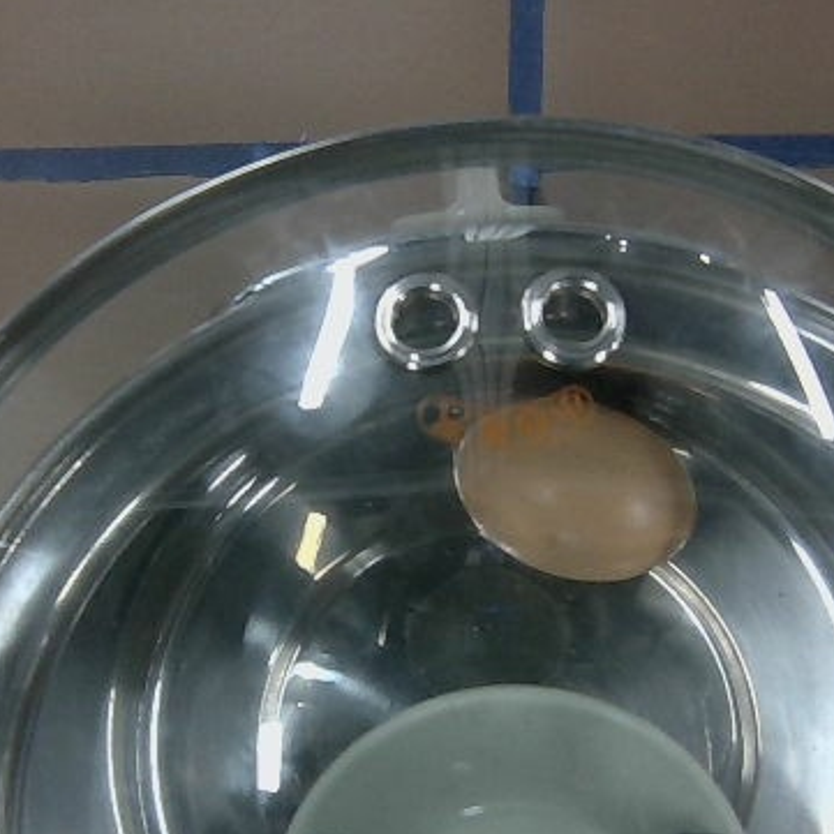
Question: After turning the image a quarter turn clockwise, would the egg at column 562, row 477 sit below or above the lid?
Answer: below

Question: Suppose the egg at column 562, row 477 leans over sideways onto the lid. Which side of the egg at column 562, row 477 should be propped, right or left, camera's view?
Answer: left

